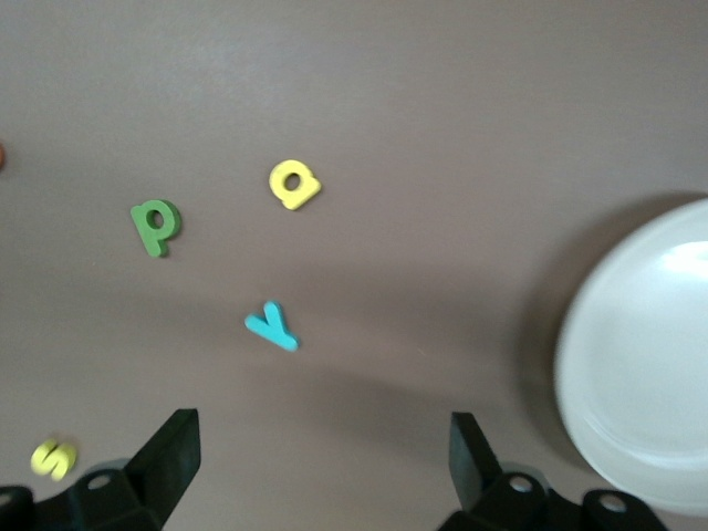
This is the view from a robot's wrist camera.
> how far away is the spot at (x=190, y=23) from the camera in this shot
Looking through the camera, the spot at (x=190, y=23) is about 24.2 cm away.
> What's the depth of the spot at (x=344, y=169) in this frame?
The depth at the spot at (x=344, y=169) is 25.6 cm.
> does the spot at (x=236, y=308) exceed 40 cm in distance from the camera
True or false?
False
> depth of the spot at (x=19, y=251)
From the viewpoint of this photo, the spot at (x=19, y=251) is 26.9 cm away.
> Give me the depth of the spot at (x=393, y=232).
The range from the camera to the spot at (x=393, y=232) is 26.3 cm.
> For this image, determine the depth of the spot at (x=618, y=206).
Seen from the camera, the spot at (x=618, y=206) lies at a depth of 25.6 cm.
